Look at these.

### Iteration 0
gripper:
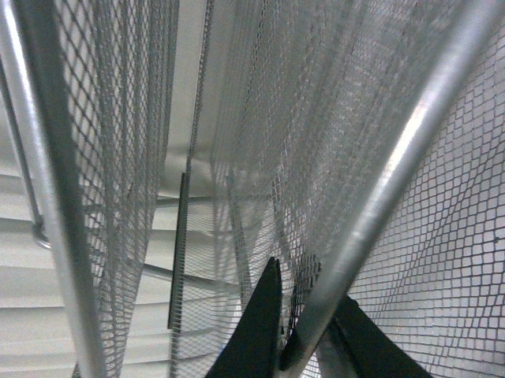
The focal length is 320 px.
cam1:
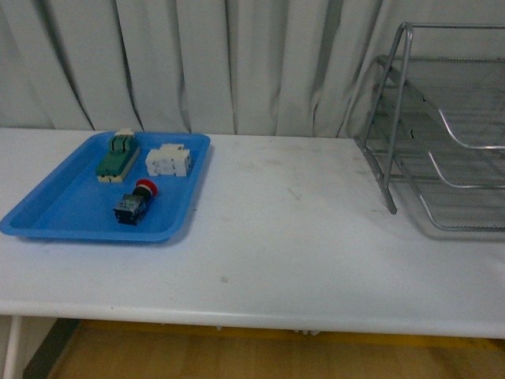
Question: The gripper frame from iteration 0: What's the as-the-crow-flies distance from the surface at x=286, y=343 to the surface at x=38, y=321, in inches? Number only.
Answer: 23.3

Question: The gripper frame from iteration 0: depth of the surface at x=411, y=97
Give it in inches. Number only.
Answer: 2.7


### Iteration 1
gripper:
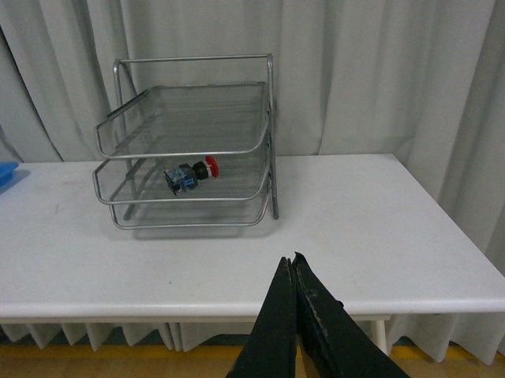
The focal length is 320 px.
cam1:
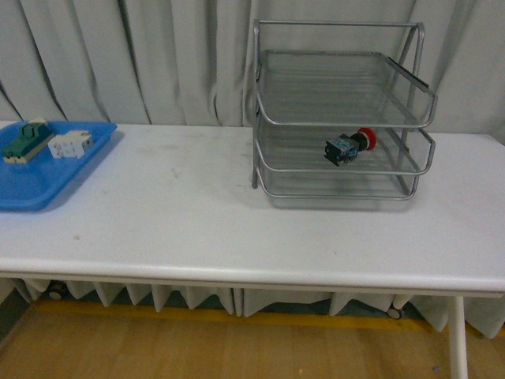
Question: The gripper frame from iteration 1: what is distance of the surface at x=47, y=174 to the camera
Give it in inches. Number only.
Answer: 29.6

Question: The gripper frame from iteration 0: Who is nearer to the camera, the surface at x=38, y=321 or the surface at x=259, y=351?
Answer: surface at x=259, y=351

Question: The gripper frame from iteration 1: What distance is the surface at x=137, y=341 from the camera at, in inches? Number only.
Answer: 40.0

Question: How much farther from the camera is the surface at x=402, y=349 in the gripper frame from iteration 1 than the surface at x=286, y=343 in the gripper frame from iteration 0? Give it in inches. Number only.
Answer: 38.7

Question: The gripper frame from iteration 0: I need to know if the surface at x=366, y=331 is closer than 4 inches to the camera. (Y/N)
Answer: Y

